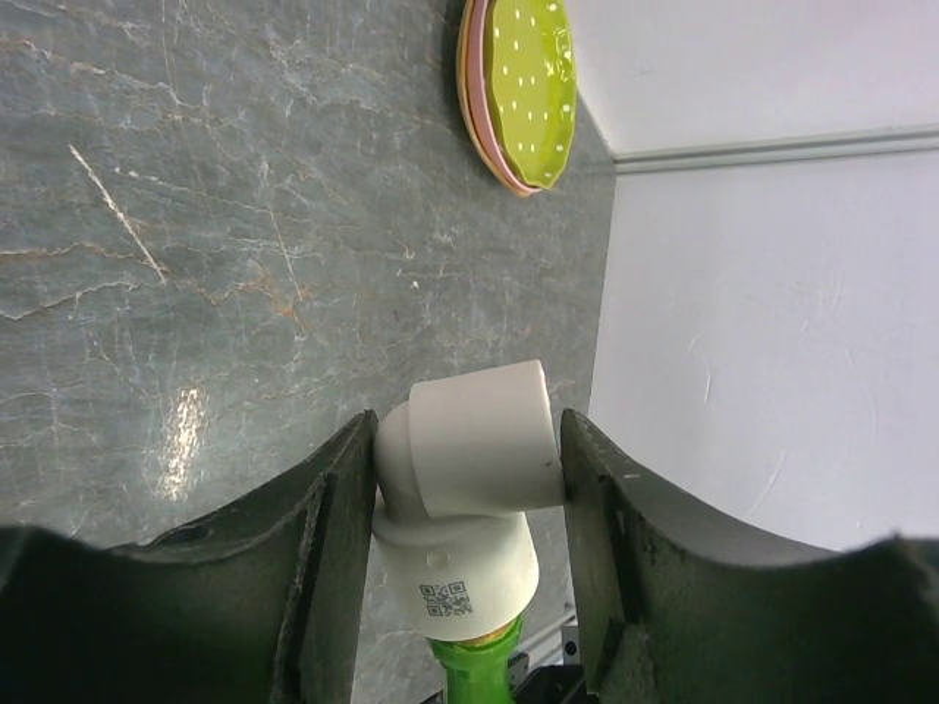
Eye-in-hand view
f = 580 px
How wide do my fingers need to spread to hold the white plastic elbow fitting (centimetres)? Tell me briefly.
4.6 cm, roughly.
Which is further into the scene, the green stem or the white plastic elbow fitting? Answer in a sentence.
I'd go with the green stem.
In the actual world, the green stem at pixel (x=477, y=668) is how far from the white plastic elbow fitting at pixel (x=467, y=461) (centimetres)? Answer in a sentence.
I'd say 6.3 cm.
